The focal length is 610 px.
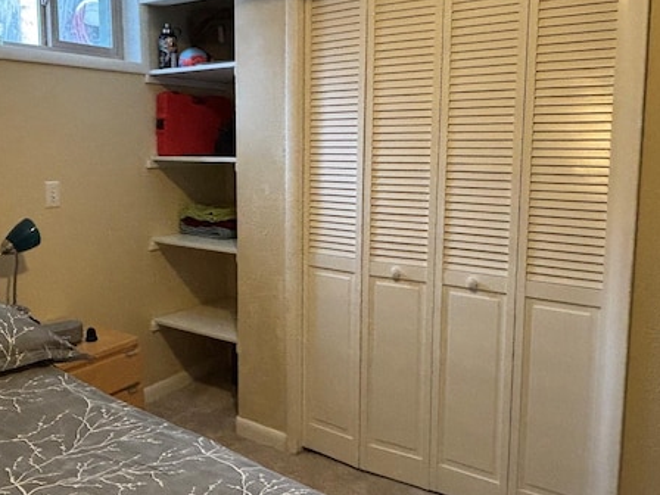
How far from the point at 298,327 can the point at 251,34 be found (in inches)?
50.1

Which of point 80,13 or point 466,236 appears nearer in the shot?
point 466,236

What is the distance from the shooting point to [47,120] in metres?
2.63

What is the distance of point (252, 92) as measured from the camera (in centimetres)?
260

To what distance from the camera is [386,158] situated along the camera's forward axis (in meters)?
2.37

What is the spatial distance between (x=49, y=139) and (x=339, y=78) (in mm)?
1318

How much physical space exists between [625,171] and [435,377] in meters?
1.00

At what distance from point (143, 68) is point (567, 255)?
217 centimetres

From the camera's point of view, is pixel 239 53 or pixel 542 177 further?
pixel 239 53

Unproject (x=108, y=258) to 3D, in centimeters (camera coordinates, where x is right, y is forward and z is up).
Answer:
(-109, 296, -5)

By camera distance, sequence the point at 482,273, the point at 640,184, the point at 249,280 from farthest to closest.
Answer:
the point at 249,280 > the point at 482,273 > the point at 640,184

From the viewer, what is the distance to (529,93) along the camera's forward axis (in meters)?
2.08

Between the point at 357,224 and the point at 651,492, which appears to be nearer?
the point at 651,492

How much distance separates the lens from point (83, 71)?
2.74m

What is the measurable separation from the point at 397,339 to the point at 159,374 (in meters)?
1.50

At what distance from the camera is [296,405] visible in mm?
2726

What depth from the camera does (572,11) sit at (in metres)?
1.98

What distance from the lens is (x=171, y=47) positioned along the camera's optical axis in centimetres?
303

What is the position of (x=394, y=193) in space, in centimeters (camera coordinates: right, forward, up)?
(25, 238, 21)

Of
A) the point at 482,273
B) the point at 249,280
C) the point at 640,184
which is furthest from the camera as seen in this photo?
the point at 249,280

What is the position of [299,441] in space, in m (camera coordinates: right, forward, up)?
(-0.14, 2.76, -0.85)

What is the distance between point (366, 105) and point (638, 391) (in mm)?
1348

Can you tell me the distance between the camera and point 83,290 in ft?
9.41
